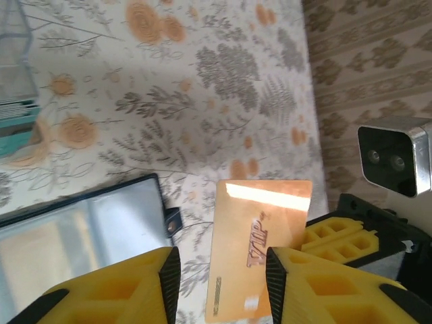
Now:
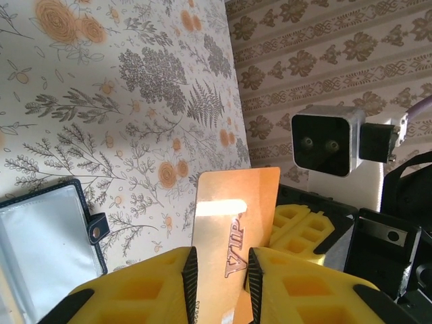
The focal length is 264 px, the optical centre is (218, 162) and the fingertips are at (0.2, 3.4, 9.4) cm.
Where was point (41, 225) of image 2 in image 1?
[126, 214]
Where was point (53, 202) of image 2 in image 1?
[136, 194]
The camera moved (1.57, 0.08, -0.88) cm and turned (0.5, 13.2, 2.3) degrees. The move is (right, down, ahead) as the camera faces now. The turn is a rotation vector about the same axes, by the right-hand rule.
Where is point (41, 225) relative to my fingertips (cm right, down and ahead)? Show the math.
Match in image 1: (126, 214)
Lens distortion: small, but the parallax is too slight for a reliable depth
Depth ≈ 21.4 cm
Right of the camera ≈ -14.5 cm
Down from the camera ≈ 5.2 cm
From the fingertips = (right, down, depth) − fingertips = (-14.5, 5.2, 21.4) − (0.2, 3.4, 9.4) = (-14.7, 1.8, 12.0) cm
Between the fingers? no
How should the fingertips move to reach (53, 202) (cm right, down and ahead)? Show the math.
Match in image 1: (136, 194)
Lens distortion: small, but the parallax is too slight for a reliable depth
Depth ≈ 22.4 cm
Right of the camera ≈ -14.2 cm
Down from the camera ≈ 3.4 cm
From the fingertips = (right, down, depth) − fingertips = (-14.2, 3.4, 22.4) − (0.2, 3.4, 9.4) = (-14.4, 0.0, 13.0) cm
Between the fingers? no
